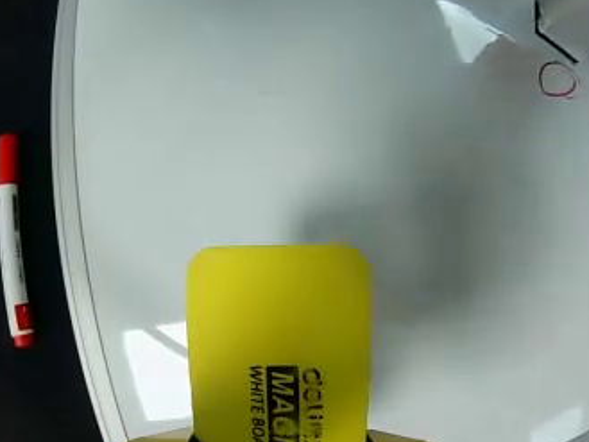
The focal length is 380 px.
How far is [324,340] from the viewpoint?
0.088 m

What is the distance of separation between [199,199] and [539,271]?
20.5 cm

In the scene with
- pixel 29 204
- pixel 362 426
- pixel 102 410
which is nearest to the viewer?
pixel 362 426

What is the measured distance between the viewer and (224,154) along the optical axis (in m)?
0.200

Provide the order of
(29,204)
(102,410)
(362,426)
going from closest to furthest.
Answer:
(362,426) → (102,410) → (29,204)

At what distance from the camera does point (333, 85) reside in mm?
206

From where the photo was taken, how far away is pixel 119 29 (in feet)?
0.691

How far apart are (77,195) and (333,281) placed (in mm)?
176

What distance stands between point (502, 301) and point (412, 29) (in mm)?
175

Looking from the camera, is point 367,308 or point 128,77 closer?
point 367,308

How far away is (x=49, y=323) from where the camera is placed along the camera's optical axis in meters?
0.194

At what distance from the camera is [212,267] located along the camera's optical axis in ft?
0.295

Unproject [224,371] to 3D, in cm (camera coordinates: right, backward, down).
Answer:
(-1.7, -8.5, 3.6)

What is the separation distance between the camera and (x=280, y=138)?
202mm

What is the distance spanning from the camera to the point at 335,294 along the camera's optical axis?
91 mm

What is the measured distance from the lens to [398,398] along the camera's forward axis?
187mm

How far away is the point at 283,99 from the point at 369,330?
0.151 m

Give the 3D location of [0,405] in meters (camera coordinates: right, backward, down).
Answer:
(-0.213, -0.186, 0.125)

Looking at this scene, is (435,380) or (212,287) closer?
(212,287)

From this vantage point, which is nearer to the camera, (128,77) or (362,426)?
(362,426)

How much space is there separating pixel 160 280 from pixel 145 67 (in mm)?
130

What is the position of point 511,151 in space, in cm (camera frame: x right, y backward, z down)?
(13.3, -20.3, -4.7)
